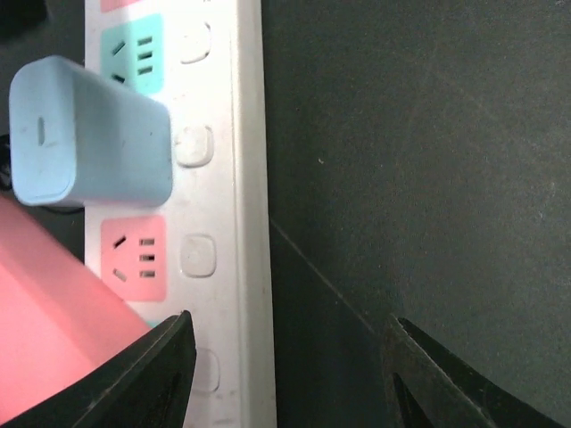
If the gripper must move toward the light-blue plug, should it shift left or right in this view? left
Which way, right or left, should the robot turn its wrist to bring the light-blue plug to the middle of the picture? left
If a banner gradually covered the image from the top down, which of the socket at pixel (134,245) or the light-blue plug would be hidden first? the light-blue plug
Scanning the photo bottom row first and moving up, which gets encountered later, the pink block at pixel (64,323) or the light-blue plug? the light-blue plug
